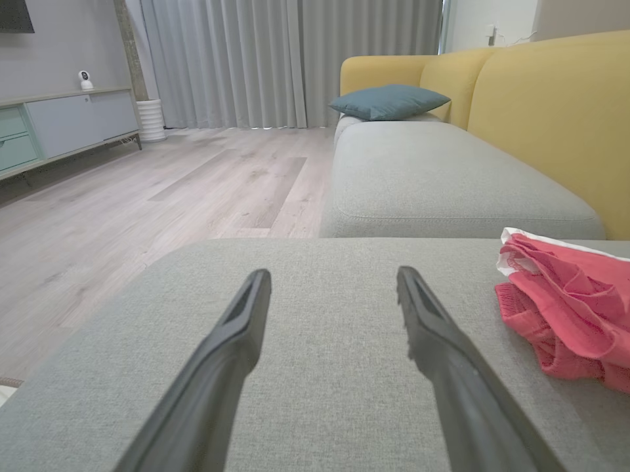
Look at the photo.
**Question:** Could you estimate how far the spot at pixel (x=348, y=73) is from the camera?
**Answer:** 2.65 m

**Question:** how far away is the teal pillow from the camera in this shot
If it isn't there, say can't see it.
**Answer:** 1.61 m

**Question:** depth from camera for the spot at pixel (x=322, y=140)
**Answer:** 2.99 m

